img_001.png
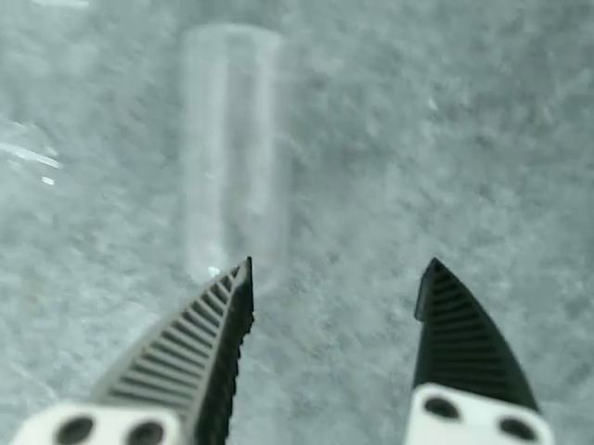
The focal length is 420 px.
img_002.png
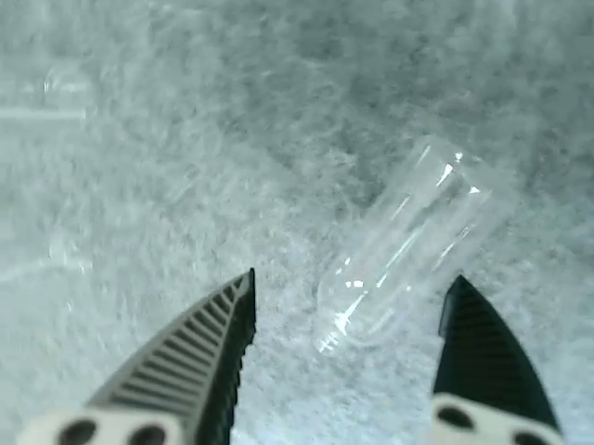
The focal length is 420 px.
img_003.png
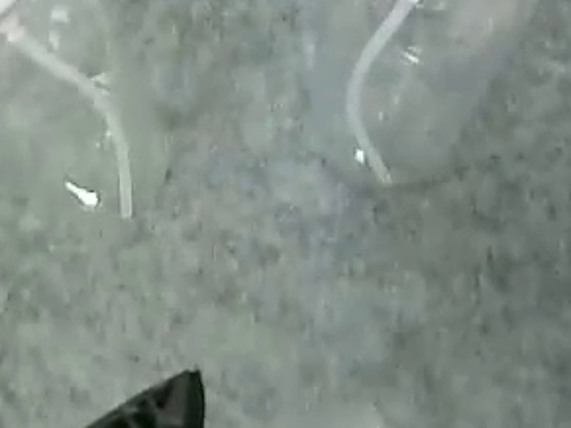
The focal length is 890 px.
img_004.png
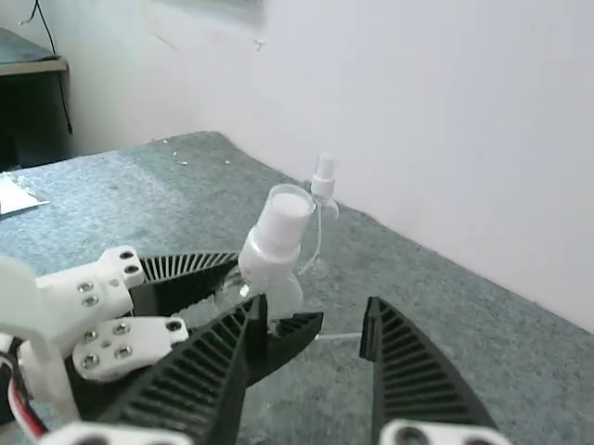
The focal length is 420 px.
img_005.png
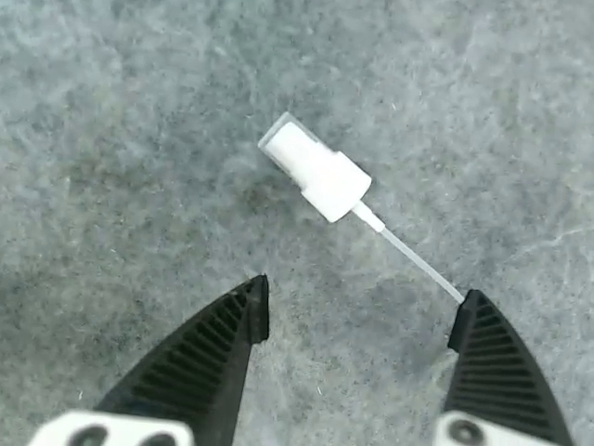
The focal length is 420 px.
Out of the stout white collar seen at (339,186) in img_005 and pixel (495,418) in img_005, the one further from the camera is the stout white collar seen at (339,186) in img_005.
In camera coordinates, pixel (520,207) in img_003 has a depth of 259mm.
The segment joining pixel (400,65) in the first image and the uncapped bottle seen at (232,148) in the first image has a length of 77mm.
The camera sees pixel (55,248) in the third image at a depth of 267mm.
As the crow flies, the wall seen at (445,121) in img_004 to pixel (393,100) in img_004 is 65mm.
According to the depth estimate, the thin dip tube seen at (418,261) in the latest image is 185mm from the camera.
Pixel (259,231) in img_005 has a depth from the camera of 176mm.
